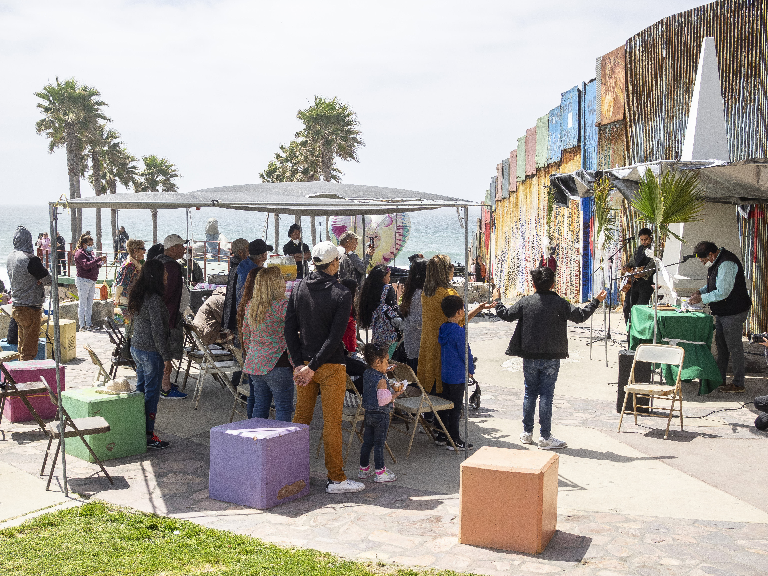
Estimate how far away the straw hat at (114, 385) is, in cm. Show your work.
Endpoints: (96, 392), (133, 389)
Actual size ≈ 32.5 cm
Apparent size = √((133 - 96)² + (392 - 389)²) = 37 px
Focal length ≈ 670 px
Depth = focal length × actual size / apparent size = 670 × 32.5 / 37 = 588.5 cm
